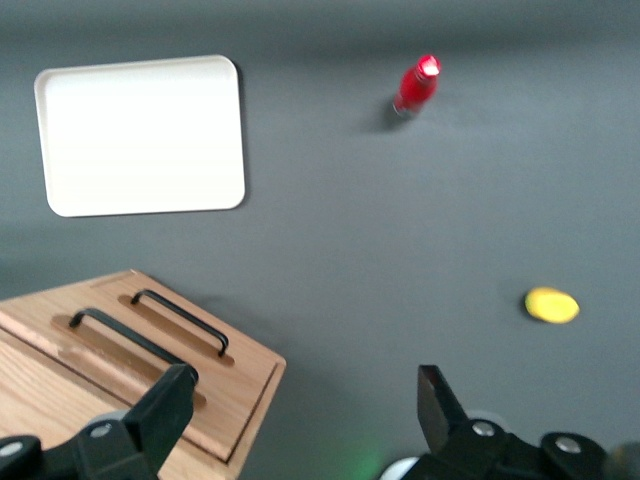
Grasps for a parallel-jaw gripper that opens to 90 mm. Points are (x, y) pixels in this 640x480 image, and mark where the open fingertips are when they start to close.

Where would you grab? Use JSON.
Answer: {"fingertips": [[406, 67], [440, 88]]}

